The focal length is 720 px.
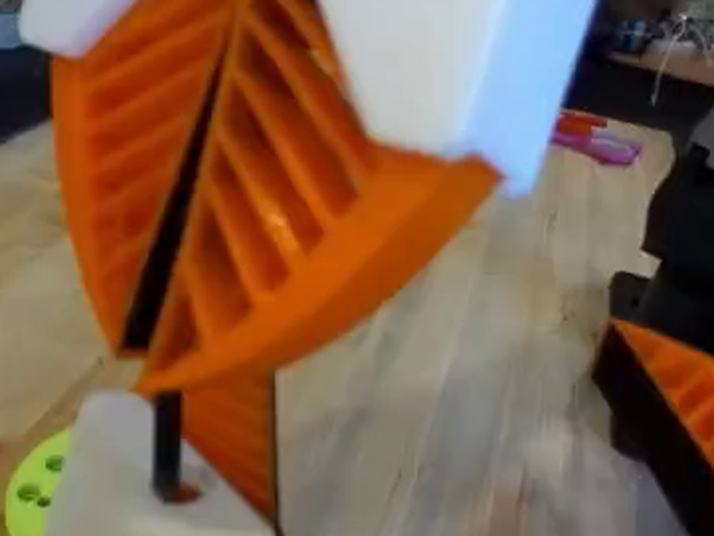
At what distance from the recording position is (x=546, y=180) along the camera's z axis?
28.85 inches

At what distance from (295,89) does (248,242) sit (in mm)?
26

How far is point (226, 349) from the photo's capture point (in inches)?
4.72

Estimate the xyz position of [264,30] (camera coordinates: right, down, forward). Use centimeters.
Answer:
(-1.6, -4.0, 12.3)

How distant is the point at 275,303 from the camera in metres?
0.116

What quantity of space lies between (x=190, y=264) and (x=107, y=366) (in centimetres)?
30.0

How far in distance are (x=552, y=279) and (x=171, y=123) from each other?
1.546 ft

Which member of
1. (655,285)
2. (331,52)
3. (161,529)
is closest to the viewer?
(161,529)

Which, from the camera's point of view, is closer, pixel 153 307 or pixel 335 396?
pixel 153 307

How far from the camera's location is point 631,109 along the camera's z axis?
2005 mm

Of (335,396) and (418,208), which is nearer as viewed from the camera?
(418,208)

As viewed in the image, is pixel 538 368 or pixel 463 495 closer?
pixel 463 495

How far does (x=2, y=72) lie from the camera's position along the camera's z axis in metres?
0.584

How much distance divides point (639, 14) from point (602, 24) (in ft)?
0.301

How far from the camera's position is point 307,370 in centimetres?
42.8

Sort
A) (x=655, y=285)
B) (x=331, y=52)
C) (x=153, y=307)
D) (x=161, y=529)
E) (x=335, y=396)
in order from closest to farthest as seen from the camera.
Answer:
1. (x=161, y=529)
2. (x=331, y=52)
3. (x=153, y=307)
4. (x=335, y=396)
5. (x=655, y=285)

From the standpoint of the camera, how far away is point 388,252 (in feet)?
0.365

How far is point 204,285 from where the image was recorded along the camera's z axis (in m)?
0.124

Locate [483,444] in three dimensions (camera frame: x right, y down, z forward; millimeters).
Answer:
(69, 98, 406)

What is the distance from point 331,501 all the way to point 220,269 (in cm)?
25.1

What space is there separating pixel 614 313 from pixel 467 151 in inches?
18.10

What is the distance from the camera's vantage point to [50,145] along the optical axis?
2.009 ft

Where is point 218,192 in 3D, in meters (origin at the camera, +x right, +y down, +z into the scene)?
(-0.024, -0.013, 0.124)
